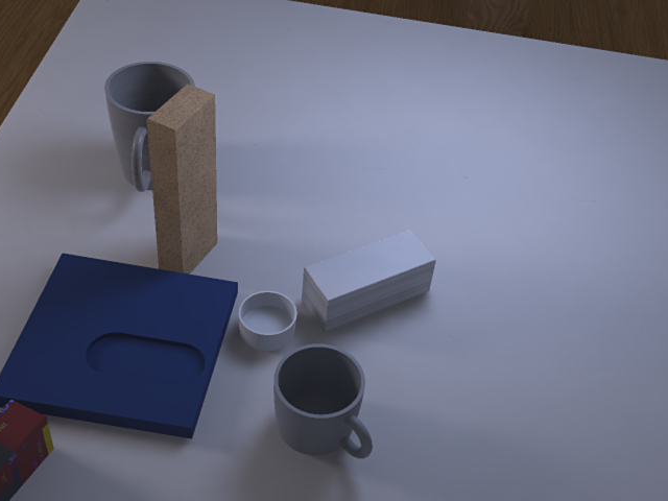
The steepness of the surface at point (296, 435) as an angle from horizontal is 85°.
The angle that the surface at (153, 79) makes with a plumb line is 2°.
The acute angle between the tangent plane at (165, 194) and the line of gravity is 0°.
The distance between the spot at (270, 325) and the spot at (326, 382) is 3.7in.
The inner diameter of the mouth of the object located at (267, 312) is 2.1in.
